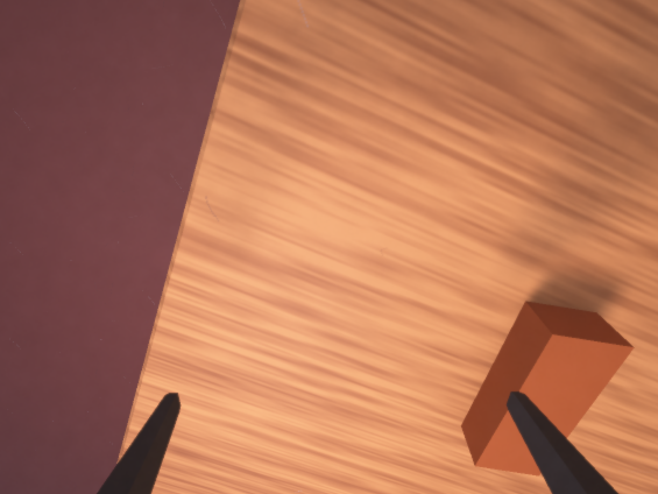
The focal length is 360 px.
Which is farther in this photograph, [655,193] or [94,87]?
[94,87]

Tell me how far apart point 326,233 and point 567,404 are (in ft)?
0.356

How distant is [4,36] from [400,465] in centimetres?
104.1

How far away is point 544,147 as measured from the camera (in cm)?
11.3

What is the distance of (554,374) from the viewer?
128 millimetres

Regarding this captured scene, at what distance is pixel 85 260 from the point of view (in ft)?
3.096

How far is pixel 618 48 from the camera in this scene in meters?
0.101

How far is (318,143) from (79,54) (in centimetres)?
88.3

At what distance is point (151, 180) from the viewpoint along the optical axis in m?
0.841

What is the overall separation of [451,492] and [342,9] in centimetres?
22.6

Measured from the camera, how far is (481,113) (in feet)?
0.356

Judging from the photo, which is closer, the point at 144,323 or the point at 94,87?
the point at 94,87

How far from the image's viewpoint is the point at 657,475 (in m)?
0.181

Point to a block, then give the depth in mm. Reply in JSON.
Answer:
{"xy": [549, 373], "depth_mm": 128}

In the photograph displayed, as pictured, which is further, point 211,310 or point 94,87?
point 94,87

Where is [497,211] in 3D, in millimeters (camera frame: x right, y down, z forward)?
(56, -12, 122)

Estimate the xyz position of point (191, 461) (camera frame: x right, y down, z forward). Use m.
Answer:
(-0.075, 0.116, 0.188)

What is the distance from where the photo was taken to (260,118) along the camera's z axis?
11.0 centimetres
